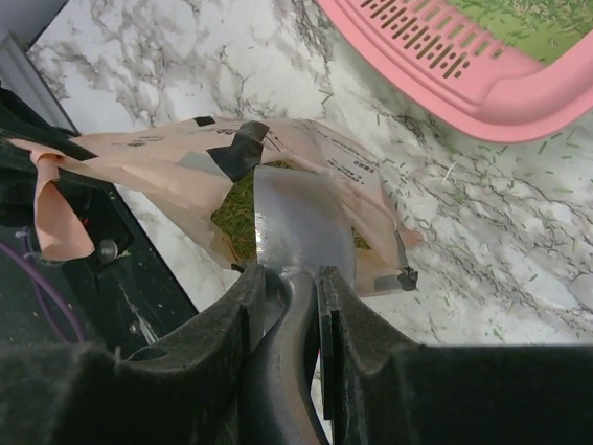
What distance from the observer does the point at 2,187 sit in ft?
1.328

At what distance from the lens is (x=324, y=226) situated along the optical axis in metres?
0.164

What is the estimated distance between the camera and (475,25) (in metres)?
0.310

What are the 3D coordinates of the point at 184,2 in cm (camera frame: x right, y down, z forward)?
(-13.9, -27.3, 51.1)

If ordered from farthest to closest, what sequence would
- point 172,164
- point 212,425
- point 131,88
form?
point 131,88 → point 172,164 → point 212,425

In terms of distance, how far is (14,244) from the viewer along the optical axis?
1.887ft

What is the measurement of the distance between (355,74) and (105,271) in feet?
1.245

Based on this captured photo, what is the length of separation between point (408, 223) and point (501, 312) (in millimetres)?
115

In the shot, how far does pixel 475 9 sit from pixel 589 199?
0.205 meters

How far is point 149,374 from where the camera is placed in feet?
0.136

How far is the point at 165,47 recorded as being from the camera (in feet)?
1.691

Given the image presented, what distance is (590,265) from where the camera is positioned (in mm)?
340

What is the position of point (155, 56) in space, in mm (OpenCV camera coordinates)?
(-177, -209, 521)

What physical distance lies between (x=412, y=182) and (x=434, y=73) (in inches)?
4.61

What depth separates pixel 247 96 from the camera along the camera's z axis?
0.469 meters

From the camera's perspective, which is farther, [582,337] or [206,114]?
[206,114]

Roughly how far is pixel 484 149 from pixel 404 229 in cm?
10.6

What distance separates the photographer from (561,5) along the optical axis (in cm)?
35.8

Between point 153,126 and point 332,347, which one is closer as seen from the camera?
point 332,347

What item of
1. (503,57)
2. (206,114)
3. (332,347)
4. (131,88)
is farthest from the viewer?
(131,88)

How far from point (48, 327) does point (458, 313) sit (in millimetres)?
504

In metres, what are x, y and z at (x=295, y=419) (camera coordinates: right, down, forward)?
(0.000, 0.036, 0.075)

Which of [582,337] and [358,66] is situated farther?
[358,66]
